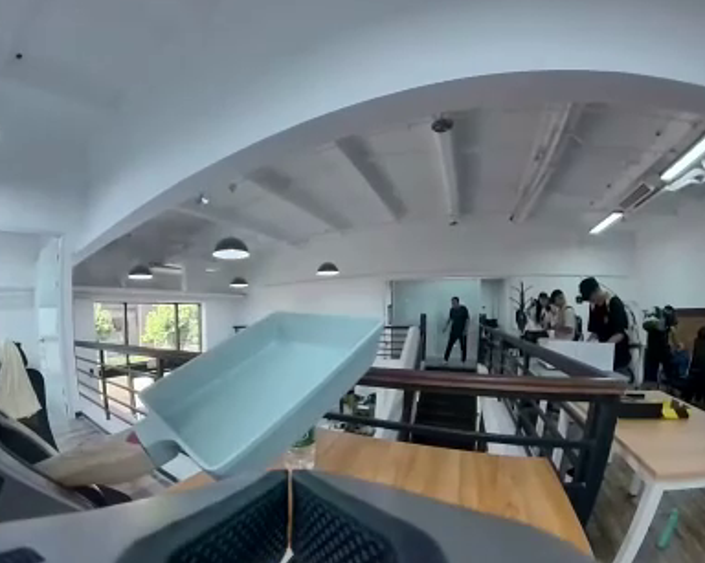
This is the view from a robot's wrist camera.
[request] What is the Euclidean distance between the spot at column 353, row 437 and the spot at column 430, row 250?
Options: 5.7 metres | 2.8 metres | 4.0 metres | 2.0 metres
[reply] 5.7 metres
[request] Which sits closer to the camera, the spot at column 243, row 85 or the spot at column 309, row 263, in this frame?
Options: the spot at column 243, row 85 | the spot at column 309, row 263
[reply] the spot at column 243, row 85
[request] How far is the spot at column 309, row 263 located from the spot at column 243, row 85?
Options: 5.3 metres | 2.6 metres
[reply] 5.3 metres
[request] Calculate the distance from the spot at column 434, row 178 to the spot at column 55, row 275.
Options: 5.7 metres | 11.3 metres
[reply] 5.7 metres
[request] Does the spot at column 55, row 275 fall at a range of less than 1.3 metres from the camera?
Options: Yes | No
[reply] No
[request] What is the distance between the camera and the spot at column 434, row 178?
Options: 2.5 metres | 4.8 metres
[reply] 4.8 metres
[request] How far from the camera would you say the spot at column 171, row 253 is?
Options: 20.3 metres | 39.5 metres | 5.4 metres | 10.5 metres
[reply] 5.4 metres
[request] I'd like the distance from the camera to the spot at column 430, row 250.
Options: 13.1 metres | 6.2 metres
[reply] 6.2 metres
